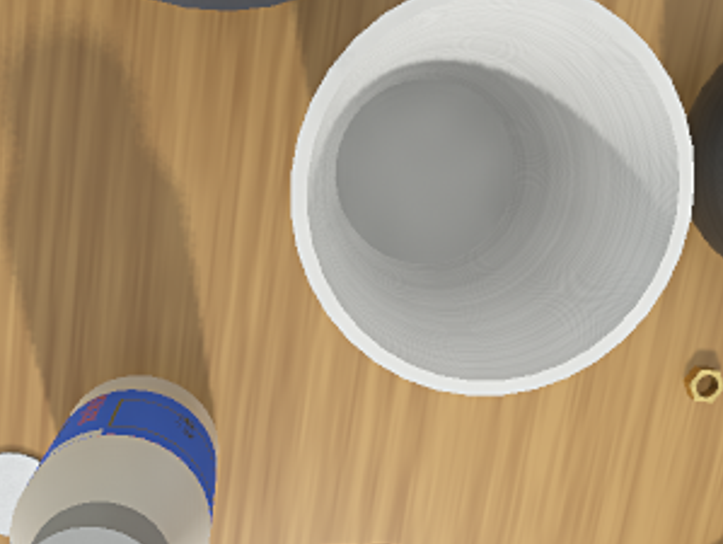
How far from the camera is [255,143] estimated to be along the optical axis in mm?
267

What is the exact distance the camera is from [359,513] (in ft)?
0.94

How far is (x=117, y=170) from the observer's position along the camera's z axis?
0.26 metres

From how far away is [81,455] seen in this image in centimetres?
21.0

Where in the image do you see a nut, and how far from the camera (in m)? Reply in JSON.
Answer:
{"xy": [712, 388], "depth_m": 0.289}

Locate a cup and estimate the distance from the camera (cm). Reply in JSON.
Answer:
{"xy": [492, 184], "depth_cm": 27.1}

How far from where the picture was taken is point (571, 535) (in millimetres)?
294

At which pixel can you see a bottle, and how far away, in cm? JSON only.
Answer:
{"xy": [114, 521], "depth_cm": 19.1}

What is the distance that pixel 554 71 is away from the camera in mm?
219

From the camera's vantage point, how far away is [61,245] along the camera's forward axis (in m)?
0.27

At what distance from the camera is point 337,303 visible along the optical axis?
189 millimetres
